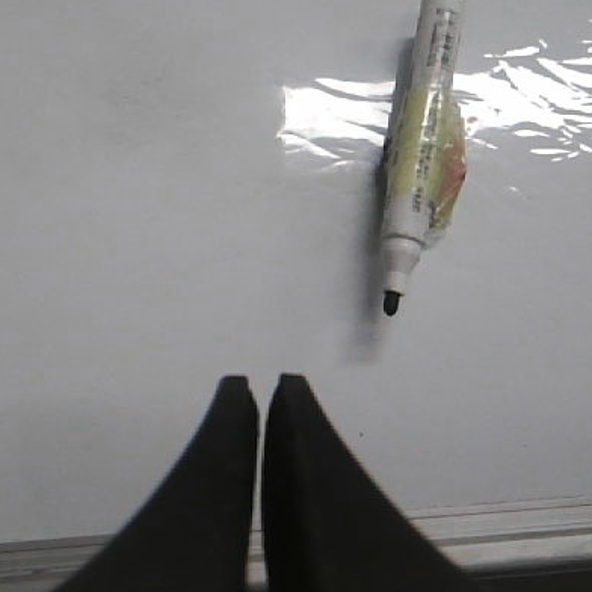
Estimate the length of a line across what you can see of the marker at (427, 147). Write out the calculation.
Physical span ≈ 2.8 cm
Edges: (389, 145), (464, 149)
Span in the image = sqrt((464 - 389)^2 + (149 - 145)^2) = 75 px
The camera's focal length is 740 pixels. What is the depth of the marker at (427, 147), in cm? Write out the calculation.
Depth = focal length * physical span / span in the image = 740 * 2.8 / 75 = 27.6 cm
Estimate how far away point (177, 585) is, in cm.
6.3
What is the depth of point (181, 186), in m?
0.276
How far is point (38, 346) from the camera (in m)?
0.253
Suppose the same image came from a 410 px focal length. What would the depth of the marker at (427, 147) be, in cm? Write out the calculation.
Depth = focal length * physical span / span in the image = 410 * 2.8 / 75 = 15.3 cm
